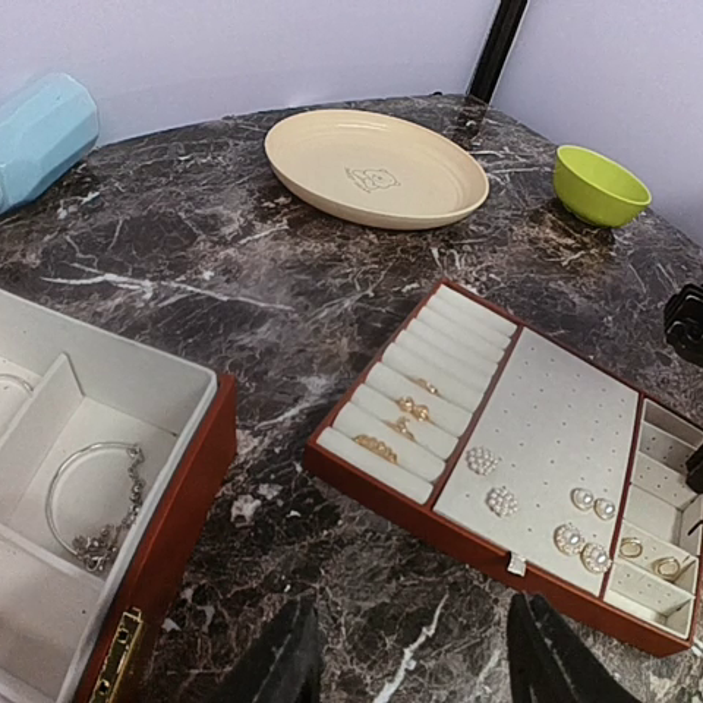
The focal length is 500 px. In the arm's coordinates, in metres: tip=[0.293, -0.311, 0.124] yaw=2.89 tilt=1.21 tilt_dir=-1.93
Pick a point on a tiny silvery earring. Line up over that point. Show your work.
Tiny silvery earring: at (583, 498)
Where the gripper would land: (338, 681)
Gap right in the picture ~ 0.110 m
Gap up in the picture ~ 0.083 m
Picture right, in the arm's axes = (cos(yaw), sin(yaw)) = (cos(2.89), sin(2.89)) = (-0.969, 0.249)
Picture up, in the arm's axes = (-sin(yaw), cos(yaw)) = (-0.249, -0.969)
Move = gap right * picture right + gap up * picture up = 0.110 * (-0.969, 0.249) + 0.083 * (-0.249, -0.969) = (-0.127, -0.053) m
Target = tip + move = (0.293, -0.311) + (-0.127, -0.053) = (0.166, -0.364) m
Length of the move = sqrt((-0.127)**2 + (-0.053)**2) = 0.138 m
Already lined up (within 0.02 m)? 0.138 >= 0.02, so no
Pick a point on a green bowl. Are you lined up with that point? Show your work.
Green bowl: at (602, 194)
Where the gripper would land: (338, 681)
Gap right in the picture ~ 0.211 m
Gap up in the picture ~ 0.393 m
Picture right, in the arm's axes = (cos(yaw), sin(yaw)) = (cos(2.89), sin(2.89)) = (-0.969, 0.249)
Picture up, in the arm's axes = (-sin(yaw), cos(yaw)) = (-0.249, -0.969)
Move = gap right * picture right + gap up * picture up = 0.211 * (-0.969, 0.249) + 0.393 * (-0.249, -0.969) = (-0.302, -0.328) m
Target = tip + move = (0.293, -0.311) + (-0.302, -0.328) = (-0.009, -0.639) m
Length of the move = sqrt((-0.302)**2 + (-0.328)**2) = 0.446 m
Lined up (within 0.02 m)? 0.446 >= 0.02, so no
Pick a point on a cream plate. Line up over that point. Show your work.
Cream plate: at (372, 169)
Where the gripper would land: (338, 681)
Gap right in the picture ~ -0.005 m (measured parallel to the ground, though from here the point appears right of the landing spot)
Gap up in the picture ~ 0.402 m
Picture right, in the arm's axes = (cos(yaw), sin(yaw)) = (cos(2.89), sin(2.89)) = (-0.969, 0.249)
Picture up, in the arm's axes = (-sin(yaw), cos(yaw)) = (-0.249, -0.969)
Move = gap right * picture right + gap up * picture up = -0.005 * (-0.969, 0.249) + 0.402 * (-0.249, -0.969) = (-0.095, -0.391) m
Target = tip + move = (0.293, -0.311) + (-0.095, -0.391) = (0.198, -0.702) m
Length of the move = sqrt((-0.095)**2 + (-0.391)**2) = 0.402 m
Already lined up (within 0.02 m)? 0.402 >= 0.02, so no
